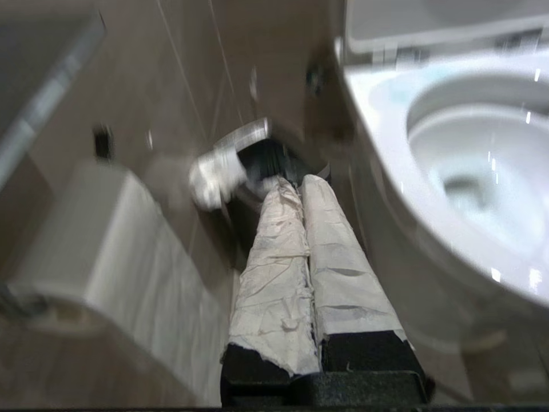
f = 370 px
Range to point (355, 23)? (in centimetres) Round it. About 61 centimetres.
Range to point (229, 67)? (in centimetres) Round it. About 105 centimetres.
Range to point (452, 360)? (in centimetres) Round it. About 73 centimetres.
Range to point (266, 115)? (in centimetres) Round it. About 117 centimetres.
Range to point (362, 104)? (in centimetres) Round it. About 60 centimetres.
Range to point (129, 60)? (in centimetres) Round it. About 48 centimetres.
